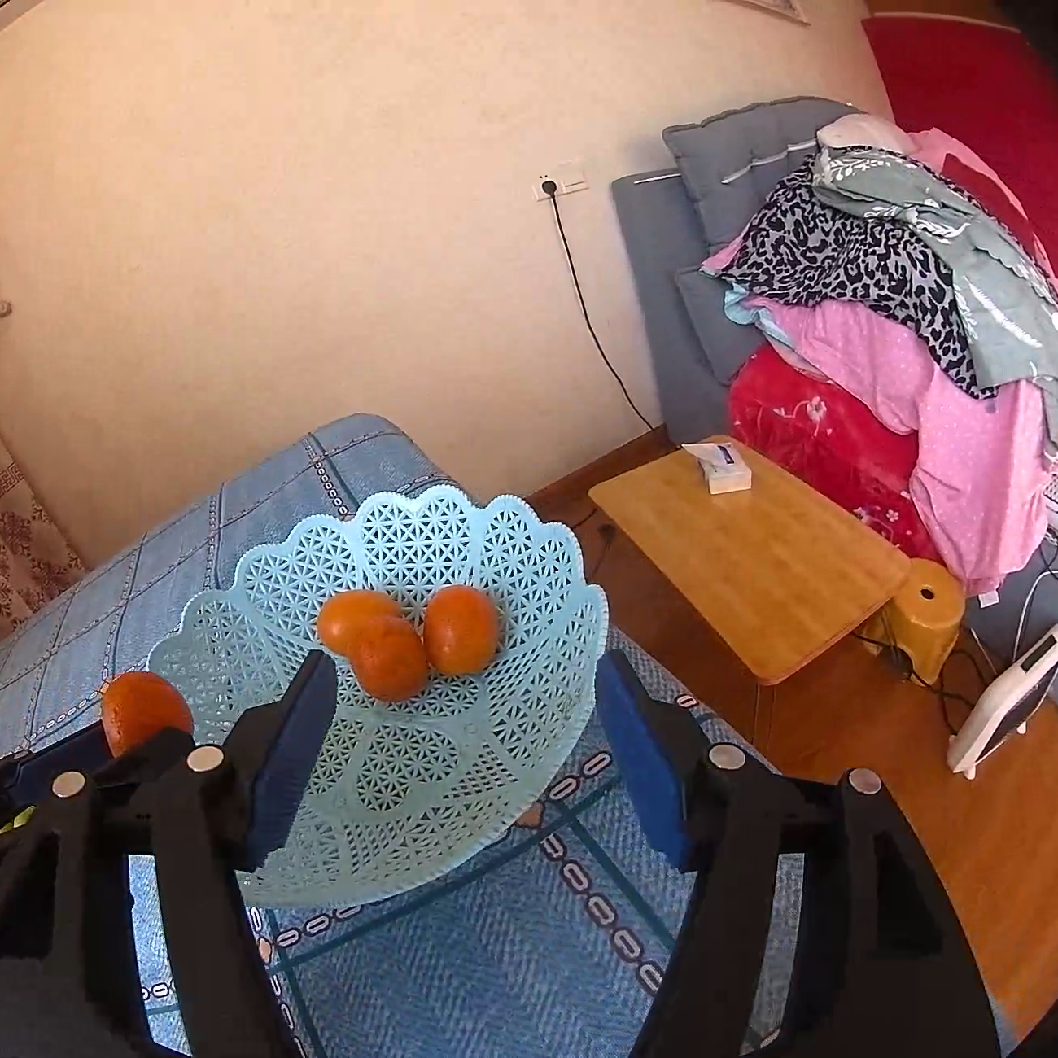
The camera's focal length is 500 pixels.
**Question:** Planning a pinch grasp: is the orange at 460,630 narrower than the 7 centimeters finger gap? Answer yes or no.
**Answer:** Yes

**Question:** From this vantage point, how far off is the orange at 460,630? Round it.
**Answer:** 21 centimeters

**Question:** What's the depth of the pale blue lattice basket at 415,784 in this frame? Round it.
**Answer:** 19 centimeters

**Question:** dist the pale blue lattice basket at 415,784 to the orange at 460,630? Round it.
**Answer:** 7 centimeters

